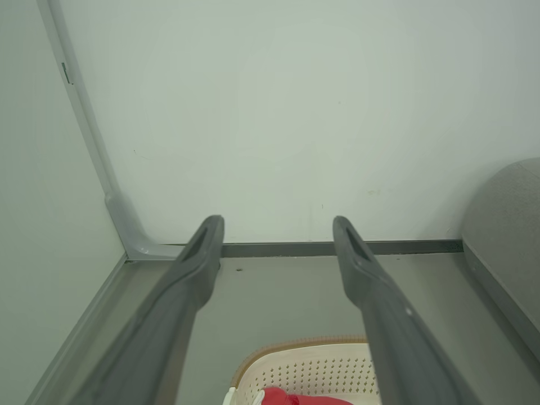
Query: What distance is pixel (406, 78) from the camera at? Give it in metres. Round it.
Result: 0.54 metres
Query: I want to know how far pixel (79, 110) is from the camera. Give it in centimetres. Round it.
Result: 56 centimetres
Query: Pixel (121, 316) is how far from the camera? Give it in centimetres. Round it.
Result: 62 centimetres
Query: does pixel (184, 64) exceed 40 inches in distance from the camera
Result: No
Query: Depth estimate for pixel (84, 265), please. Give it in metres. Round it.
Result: 0.56 metres
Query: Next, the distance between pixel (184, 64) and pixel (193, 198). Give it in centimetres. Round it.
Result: 30 centimetres
